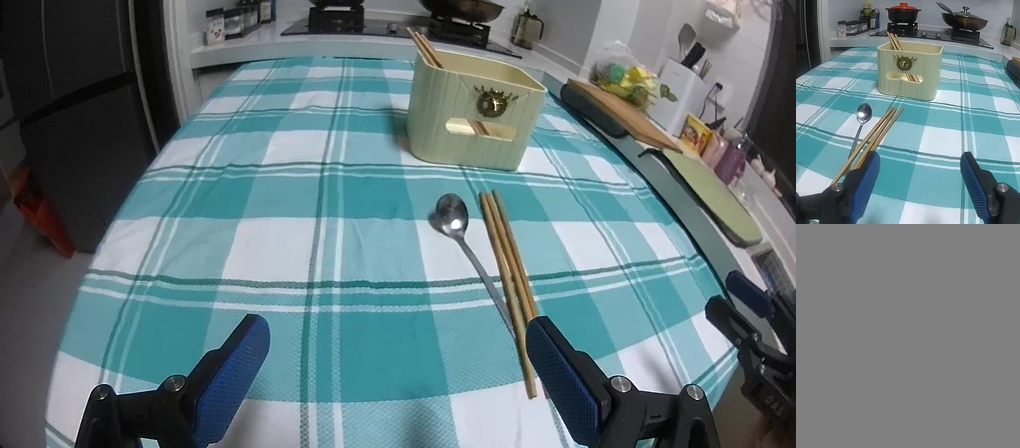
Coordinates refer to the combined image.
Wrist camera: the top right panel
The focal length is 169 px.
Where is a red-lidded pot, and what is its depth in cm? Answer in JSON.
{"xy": [903, 12], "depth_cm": 97.0}
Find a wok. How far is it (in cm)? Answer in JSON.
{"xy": [964, 20], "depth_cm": 89.6}
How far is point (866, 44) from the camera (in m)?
0.877
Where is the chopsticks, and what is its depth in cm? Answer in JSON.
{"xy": [875, 142], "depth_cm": 29.6}
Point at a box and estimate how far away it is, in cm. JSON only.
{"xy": [910, 70], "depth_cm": 39.8}
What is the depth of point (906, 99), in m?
0.436
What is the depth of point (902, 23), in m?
1.054
